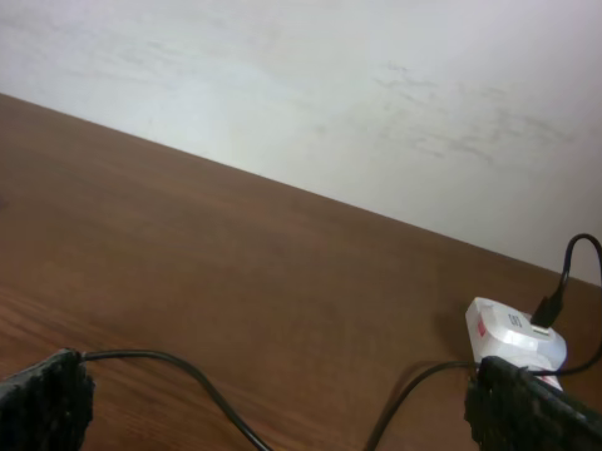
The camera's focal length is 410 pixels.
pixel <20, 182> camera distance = 45.0 cm
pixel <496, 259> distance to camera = 59.8 cm
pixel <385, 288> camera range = 45.7 cm
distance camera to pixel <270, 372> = 31.3 cm
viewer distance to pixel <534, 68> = 51.6 cm
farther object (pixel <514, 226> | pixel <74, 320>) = pixel <514, 226>
